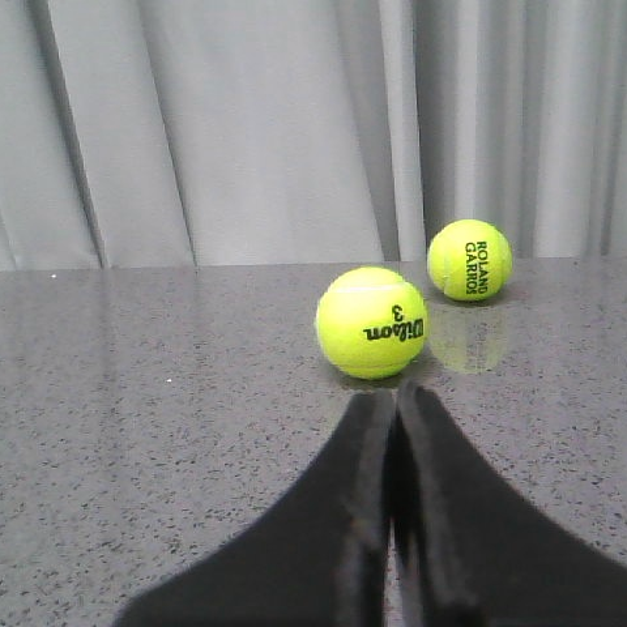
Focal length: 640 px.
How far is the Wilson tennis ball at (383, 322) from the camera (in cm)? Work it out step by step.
Actual size ≈ 6.7 cm
Opposite edges: (315, 322), (427, 322)
Size in pixels = 427 − 315 = 112 px
Depth = focal length × actual size ÷ size in pixels = 640 × 6.7 ÷ 112 = 38.3 cm
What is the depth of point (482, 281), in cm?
50.8
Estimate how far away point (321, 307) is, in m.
0.385
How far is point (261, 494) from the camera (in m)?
0.289
